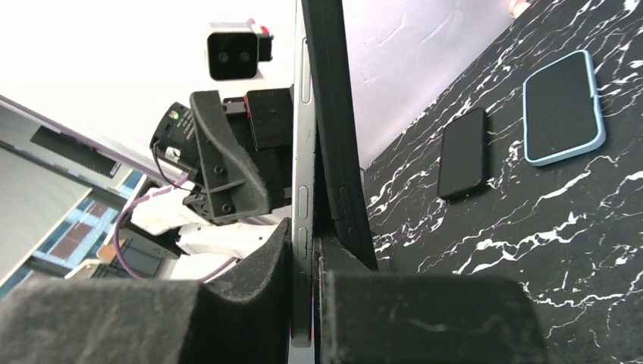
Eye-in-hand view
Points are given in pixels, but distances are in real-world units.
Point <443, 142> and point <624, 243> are 30 cm apart.
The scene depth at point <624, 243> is 27 cm.
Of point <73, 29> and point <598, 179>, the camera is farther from point <73, 29>.
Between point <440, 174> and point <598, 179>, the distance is 20 cm.
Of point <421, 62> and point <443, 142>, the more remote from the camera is point <421, 62>.
